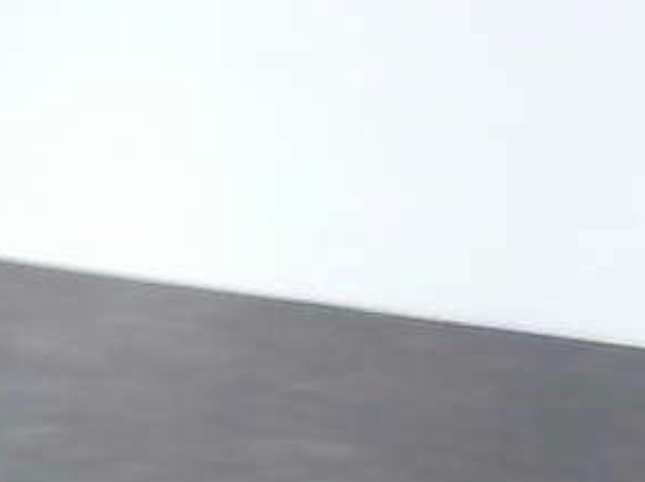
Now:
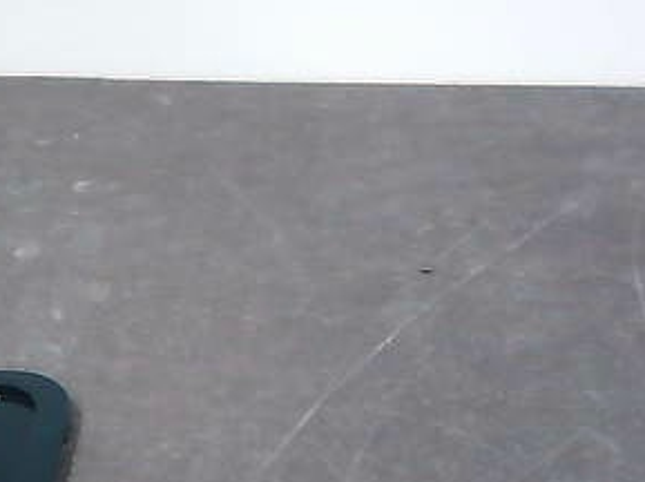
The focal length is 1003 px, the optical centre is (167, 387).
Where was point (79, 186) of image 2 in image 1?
[324, 451]
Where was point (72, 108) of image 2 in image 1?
[330, 346]
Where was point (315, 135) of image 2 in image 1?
[572, 414]
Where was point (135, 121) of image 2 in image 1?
[389, 371]
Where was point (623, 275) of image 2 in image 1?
out of view
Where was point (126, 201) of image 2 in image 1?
[371, 477]
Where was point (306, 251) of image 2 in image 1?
out of view
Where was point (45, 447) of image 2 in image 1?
out of view
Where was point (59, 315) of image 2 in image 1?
out of view
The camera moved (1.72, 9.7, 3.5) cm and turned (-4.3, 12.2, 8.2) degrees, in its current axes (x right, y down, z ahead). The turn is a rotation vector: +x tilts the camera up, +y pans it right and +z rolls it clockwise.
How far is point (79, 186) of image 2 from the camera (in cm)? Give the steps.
In image 1: (324, 451)
Lens distortion: small
Without the rotation = (324, 451) rotated by (4.3, -12.2, -8.2) degrees = (112, 368)
Disparity in y = 368 - 186 = 182 px
Pixels from centre = 368 - 387 = -19 px
Depth = (focal length * move down - pixels from centre * move ahead) / disparity = (1003 * 9.7 - (-19) * 3.5) / 182 = (9729.1 - (-66.5)) / 182 = 9795.6 / 182 = 53.8 cm
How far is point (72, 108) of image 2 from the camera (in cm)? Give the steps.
In image 1: (330, 346)
Lens distortion: small
Without the rotation = (330, 346) rotated by (4.3, -12.2, -8.2) degrees = (103, 264)
Disparity in y = 264 - 108 = 156 px
Pixels from centre = 264 - 387 = -123 px
Depth = (focal length * move down - pixels from centre * move ahead) / disparity = (1003 * 9.7 - (-123) * 3.5) / 156 = (9729.1 - (-430.5)) / 156 = 10159.6 / 156 = 65.1 cm
